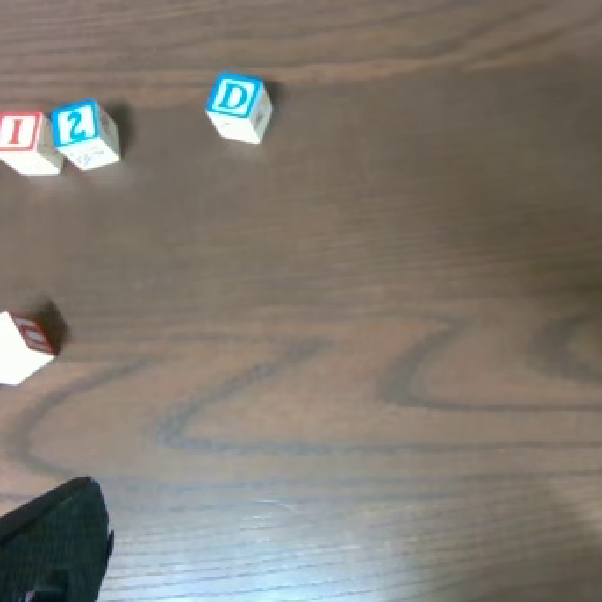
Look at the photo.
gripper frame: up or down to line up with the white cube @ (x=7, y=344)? Down.
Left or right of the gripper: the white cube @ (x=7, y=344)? Left.
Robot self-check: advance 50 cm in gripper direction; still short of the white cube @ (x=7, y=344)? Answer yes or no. No.
